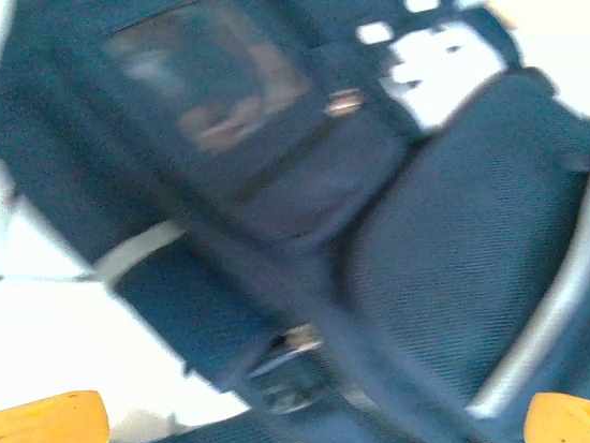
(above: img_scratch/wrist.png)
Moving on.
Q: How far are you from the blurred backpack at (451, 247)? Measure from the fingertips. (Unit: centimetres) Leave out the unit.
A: 17.3
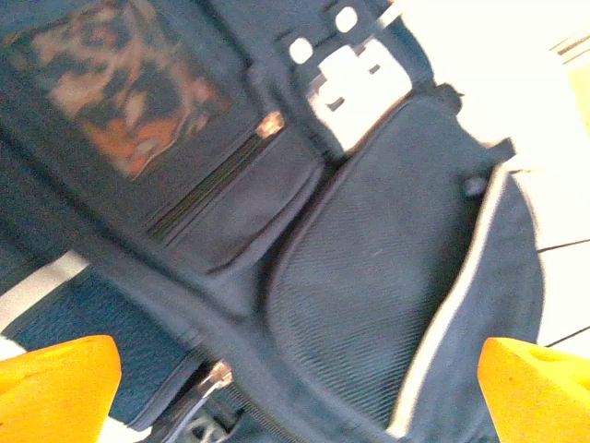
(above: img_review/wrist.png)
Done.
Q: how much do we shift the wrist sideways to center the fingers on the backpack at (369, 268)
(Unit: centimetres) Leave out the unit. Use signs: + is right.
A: 4.3
